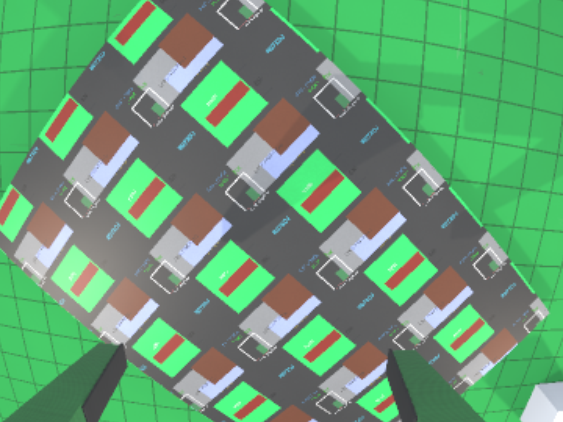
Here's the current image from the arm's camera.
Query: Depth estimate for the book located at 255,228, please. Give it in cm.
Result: 16.8 centimetres
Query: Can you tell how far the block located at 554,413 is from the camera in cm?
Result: 18.2 centimetres
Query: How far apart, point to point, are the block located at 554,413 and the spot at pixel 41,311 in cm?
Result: 28.7 centimetres
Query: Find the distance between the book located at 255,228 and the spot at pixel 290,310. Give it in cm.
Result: 3.9 centimetres
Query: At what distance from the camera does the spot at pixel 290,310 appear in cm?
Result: 17.7 centimetres
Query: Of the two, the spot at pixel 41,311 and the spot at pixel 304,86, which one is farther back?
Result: the spot at pixel 41,311
